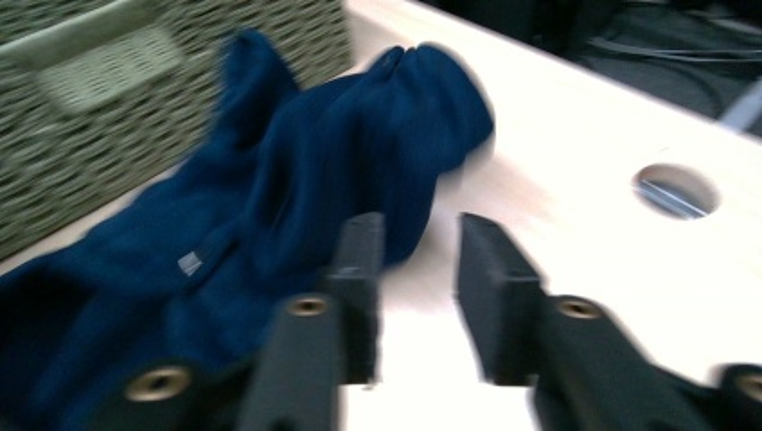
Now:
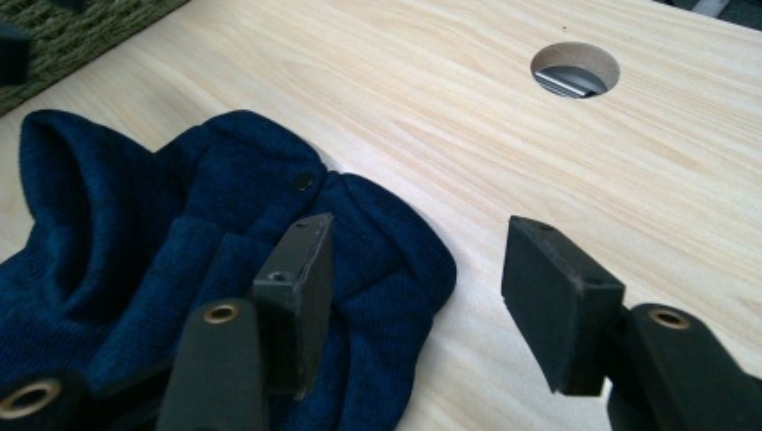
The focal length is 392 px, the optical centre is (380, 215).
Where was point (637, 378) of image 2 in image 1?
on the gripper
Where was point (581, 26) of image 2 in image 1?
[680, 148]
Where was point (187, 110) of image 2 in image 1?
hidden
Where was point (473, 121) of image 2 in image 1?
[586, 224]
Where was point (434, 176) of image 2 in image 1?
[553, 272]
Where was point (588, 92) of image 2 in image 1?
[689, 210]
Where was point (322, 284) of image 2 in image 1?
on the gripper
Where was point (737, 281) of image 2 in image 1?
out of view
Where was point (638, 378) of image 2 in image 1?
on the gripper
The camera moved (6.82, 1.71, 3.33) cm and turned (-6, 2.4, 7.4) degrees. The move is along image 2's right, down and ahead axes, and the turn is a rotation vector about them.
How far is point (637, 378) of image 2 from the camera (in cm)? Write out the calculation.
In image 1: it moves with the camera, so can't triangulate
Depth ≈ 5.9 cm
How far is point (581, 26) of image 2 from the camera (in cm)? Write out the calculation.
In image 1: (680, 148)
Lens distortion: small
With the camera's turn undone = (680, 148) rotated by (6, -2.4, -7.4) degrees = (649, 70)
Parallax in x = 649 - 581 = 68 px
Pixels from centre = 649 - 380 = 269 px
Depth = (focal length * move right - pixels from centre * move ahead) / parallax = (392 * 6.82 - 269 * 3.33) / 68 = (2673.44 - 895.77) / 68 = 1777.67 / 68 = 26.1 cm
